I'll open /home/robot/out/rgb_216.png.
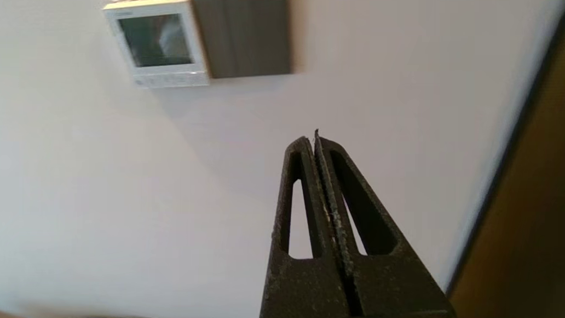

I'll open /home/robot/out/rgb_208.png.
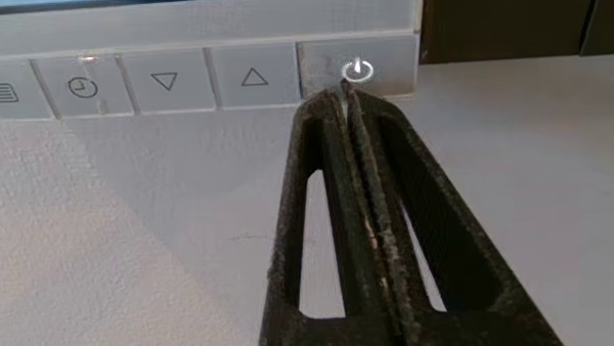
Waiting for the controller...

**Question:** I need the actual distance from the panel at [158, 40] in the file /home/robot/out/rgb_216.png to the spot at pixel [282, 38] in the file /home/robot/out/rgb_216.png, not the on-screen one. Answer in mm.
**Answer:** 132 mm

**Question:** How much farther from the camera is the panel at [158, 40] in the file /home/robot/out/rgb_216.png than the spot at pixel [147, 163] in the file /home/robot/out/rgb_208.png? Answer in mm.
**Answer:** 213 mm

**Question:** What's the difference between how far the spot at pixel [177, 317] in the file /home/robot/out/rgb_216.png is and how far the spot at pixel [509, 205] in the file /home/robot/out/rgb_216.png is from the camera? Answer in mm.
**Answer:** 288 mm

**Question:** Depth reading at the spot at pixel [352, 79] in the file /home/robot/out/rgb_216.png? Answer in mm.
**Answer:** 406 mm

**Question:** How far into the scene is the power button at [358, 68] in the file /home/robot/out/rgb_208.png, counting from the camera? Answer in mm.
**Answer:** 113 mm

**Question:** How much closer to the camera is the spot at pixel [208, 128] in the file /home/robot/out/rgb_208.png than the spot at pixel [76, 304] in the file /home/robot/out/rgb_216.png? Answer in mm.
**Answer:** 659 mm

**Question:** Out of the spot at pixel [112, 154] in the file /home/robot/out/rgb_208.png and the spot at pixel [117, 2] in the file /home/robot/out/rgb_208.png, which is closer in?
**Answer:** the spot at pixel [117, 2] in the file /home/robot/out/rgb_208.png

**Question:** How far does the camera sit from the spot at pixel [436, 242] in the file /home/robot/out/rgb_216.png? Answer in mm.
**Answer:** 573 mm

